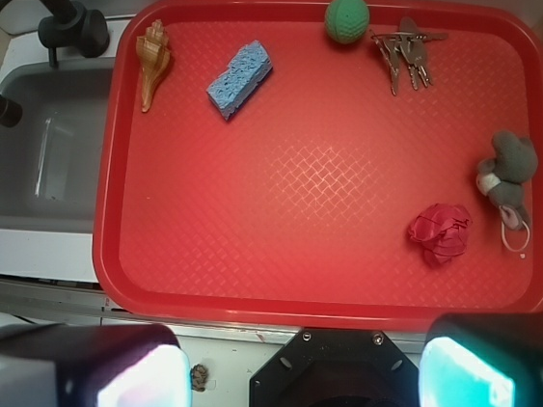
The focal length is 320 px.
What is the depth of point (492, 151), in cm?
28.6
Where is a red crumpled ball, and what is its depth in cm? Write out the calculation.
Location: (440, 232)
Edges: (421, 248), (469, 213)
Apparent size = sqrt((469 - 421)^2 + (248 - 213)^2) = 59 px
Real size ≈ 4.8 cm
Distance = focal length * real size / apparent size = 320 * 4.8 / 59 = 26.0 cm
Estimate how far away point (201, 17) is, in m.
0.304
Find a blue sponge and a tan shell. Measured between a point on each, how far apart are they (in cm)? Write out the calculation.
Blue sponge: pixel (239, 78), depth ≈ 27.9 cm
Tan shell: pixel (152, 60), depth ≈ 28.8 cm
Difference across the image ≈ 8.7 cm
Depth difference = 28.8 - 27.9 = 0.9 cm
Total distance = sqrt(difference across the image^2 + depth difference^2) = sqrt(8.7^2 + 0.9^2) = 8.7 cm
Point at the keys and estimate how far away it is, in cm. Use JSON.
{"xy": [407, 52], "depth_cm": 28.9}
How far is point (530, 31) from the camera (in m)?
0.276
